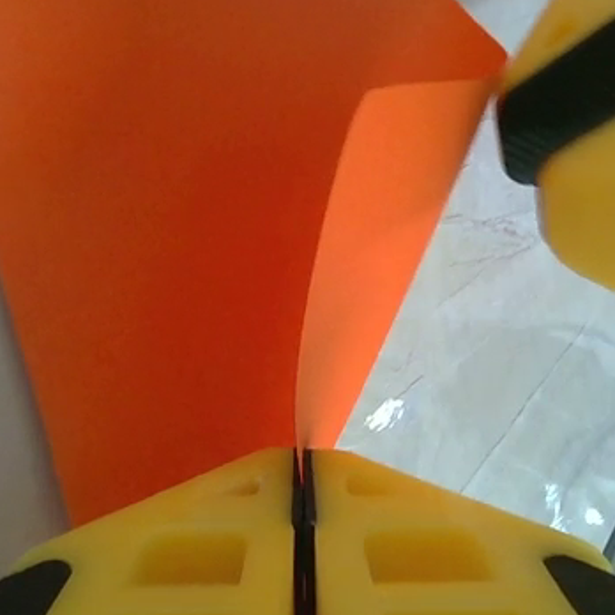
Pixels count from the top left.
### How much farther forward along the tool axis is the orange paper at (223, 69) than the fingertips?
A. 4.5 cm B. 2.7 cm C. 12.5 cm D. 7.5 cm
A. 4.5 cm

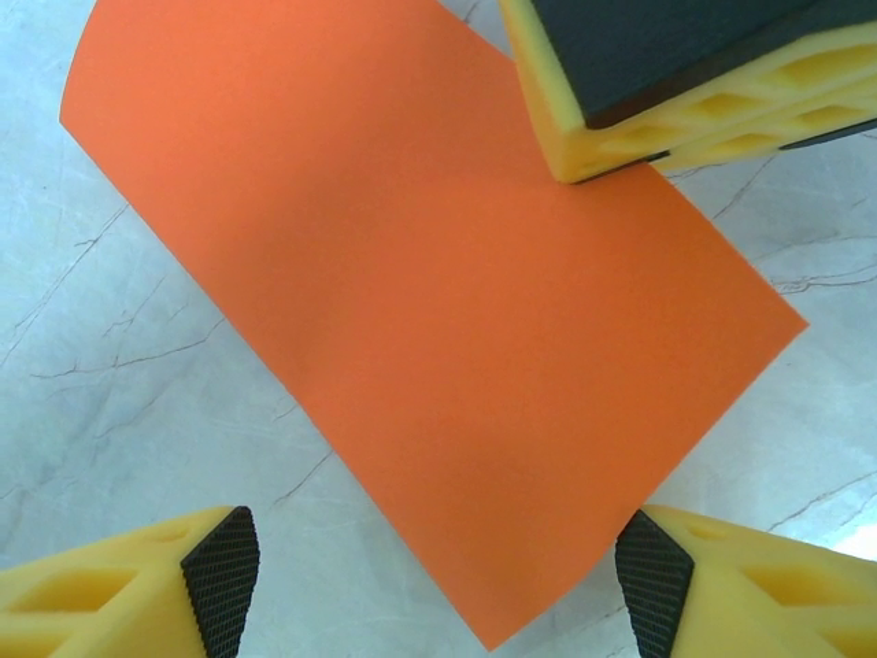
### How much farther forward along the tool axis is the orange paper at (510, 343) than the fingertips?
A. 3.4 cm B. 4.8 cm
A. 3.4 cm

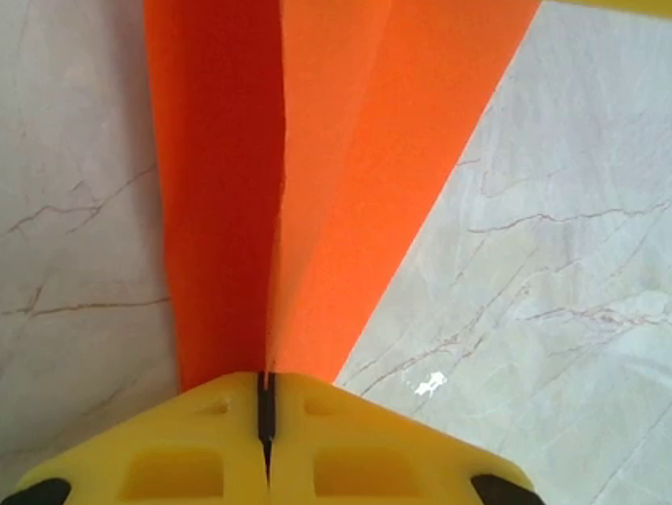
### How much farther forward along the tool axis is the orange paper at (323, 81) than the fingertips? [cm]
1.9 cm

